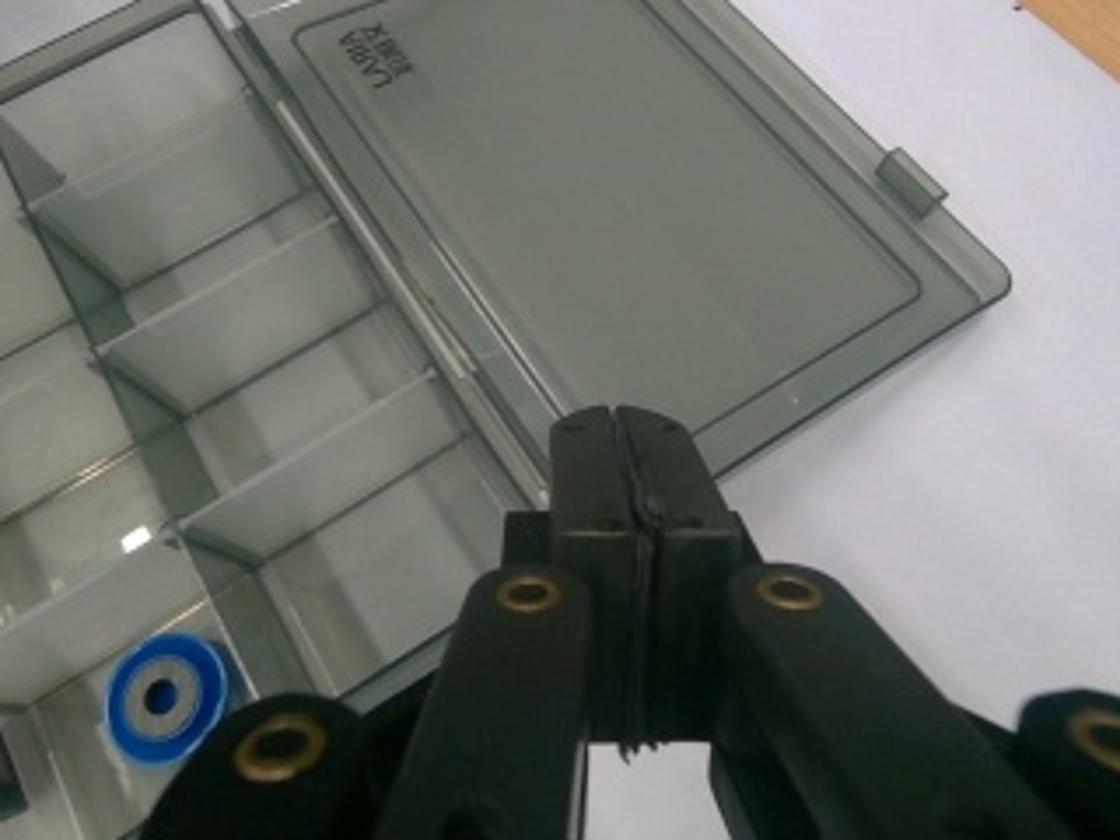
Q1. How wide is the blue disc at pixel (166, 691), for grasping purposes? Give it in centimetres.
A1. 2.9cm

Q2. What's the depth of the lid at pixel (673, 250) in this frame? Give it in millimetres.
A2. 220mm

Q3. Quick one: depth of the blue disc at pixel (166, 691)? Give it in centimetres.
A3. 17.9cm

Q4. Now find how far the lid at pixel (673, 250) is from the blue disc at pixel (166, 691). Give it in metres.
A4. 0.175m

